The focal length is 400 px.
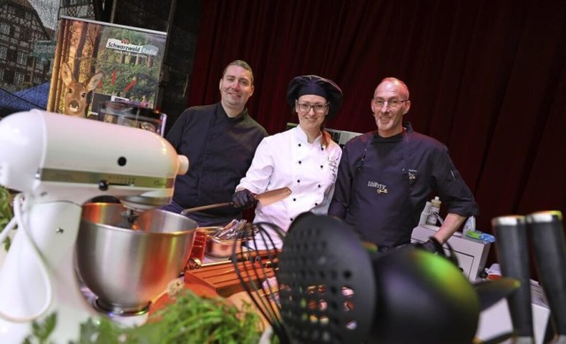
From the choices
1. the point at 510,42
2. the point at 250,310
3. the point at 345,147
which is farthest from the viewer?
the point at 510,42

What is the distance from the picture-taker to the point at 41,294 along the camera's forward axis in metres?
0.62

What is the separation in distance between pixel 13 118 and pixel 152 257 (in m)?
0.30

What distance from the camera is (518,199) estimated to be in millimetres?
2471

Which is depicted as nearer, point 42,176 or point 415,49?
point 42,176

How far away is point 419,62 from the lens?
2.77 meters

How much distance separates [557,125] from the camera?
232 cm

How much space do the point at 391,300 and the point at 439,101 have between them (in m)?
2.53

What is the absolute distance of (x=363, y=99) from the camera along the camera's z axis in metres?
3.01

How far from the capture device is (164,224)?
85cm

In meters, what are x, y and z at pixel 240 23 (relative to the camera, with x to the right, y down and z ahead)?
(-0.39, -1.36, 3.65)

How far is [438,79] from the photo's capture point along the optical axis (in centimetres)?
271

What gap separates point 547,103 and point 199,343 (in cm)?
262

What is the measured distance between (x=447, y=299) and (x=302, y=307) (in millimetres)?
150

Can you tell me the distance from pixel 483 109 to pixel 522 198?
0.60 m

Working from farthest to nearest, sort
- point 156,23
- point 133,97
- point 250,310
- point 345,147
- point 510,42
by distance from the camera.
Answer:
point 156,23 > point 133,97 > point 510,42 > point 345,147 > point 250,310

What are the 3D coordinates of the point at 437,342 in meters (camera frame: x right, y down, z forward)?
(0.15, 0.16, 0.38)

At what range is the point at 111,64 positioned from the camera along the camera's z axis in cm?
301

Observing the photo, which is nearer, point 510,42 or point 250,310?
point 250,310

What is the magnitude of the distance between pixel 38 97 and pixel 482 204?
365 centimetres

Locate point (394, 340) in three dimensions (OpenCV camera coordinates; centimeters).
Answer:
(11, 17, 40)

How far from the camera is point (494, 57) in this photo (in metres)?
2.49

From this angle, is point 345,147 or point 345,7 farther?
point 345,7
